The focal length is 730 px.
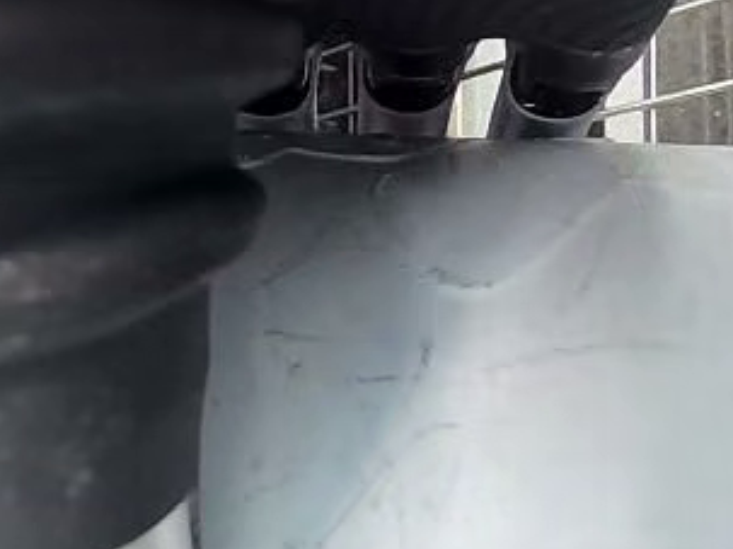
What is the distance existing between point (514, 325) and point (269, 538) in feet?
0.117

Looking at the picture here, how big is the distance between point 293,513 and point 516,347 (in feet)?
0.100

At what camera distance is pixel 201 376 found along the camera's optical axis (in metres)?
0.064

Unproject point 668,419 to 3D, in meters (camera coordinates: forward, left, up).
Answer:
(0.084, -0.033, -0.016)

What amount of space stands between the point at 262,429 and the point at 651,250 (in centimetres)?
4.9

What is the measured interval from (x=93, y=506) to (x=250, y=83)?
0.036 metres

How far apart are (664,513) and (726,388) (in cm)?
1.6

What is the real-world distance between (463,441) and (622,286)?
26mm

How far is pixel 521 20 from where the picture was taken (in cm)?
7.9

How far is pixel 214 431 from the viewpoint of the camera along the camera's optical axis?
78mm

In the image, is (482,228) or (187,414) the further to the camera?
(482,228)

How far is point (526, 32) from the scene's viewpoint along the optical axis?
0.266ft

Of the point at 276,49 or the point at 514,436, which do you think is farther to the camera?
the point at 514,436

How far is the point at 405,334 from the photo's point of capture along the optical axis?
0.267 ft

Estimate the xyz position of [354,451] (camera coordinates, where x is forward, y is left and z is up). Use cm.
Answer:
(7.8, 0.1, -1.9)

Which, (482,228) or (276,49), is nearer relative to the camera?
(276,49)

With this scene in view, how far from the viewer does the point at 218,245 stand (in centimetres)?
5.6

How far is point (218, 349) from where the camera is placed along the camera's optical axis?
7.7cm

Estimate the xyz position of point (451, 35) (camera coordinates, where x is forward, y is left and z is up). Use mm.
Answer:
(80, -8, 24)

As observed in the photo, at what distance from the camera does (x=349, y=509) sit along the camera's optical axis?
0.077 meters

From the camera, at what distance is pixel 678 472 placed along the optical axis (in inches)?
3.27
